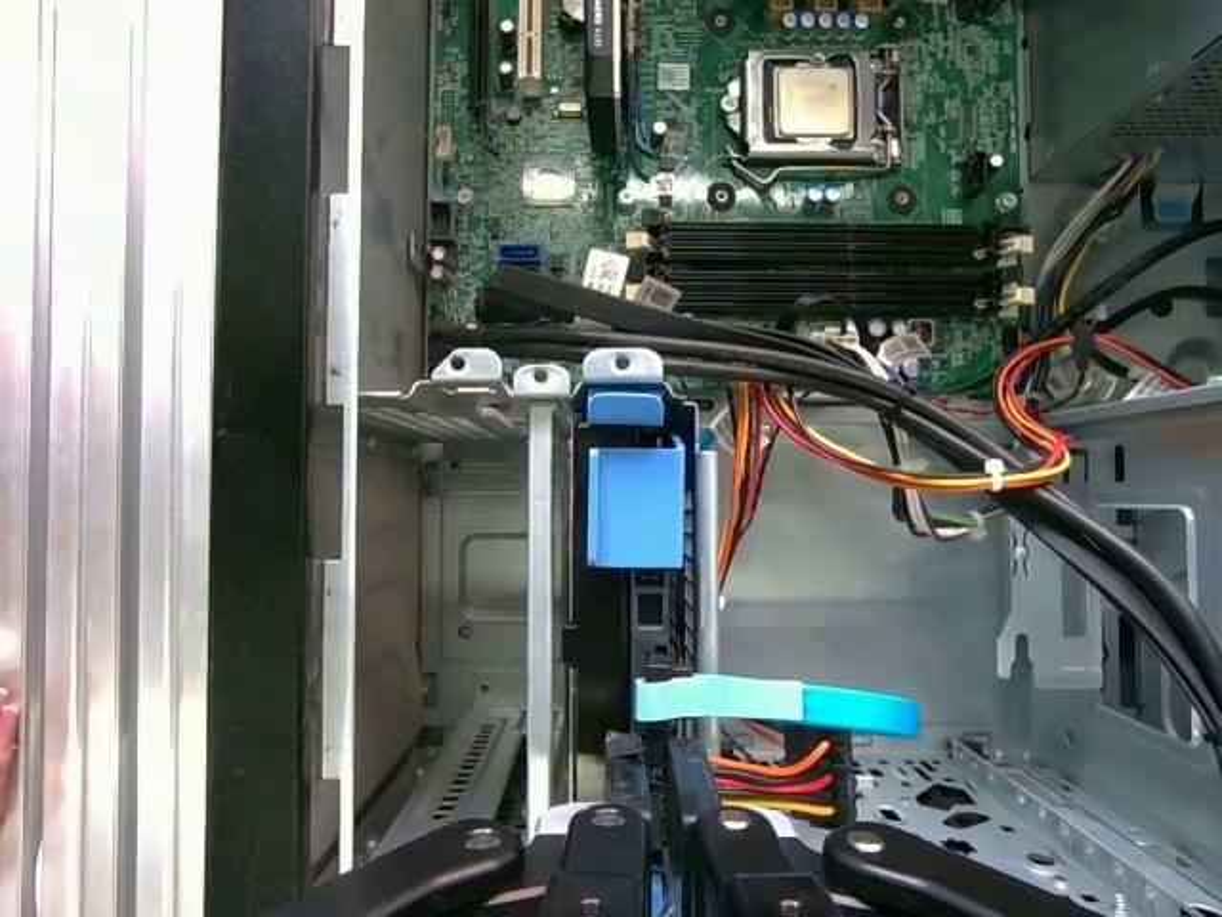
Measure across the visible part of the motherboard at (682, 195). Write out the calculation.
Physical size ~ 24.3 cm
Edges: (430, 195), (1020, 195)
Apparent size = 1020 - 430 = 590 px
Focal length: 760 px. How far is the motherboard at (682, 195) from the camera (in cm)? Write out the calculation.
Distance = focal length * physical size / apparent size = 760 * 24.3 / 590 = 31.3 cm
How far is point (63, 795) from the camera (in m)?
0.317
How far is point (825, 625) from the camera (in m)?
0.319
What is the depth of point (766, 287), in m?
0.301
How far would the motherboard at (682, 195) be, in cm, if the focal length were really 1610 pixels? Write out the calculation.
Distance = focal length * physical size / apparent size = 1610 * 24.3 / 590 = 66.3 cm
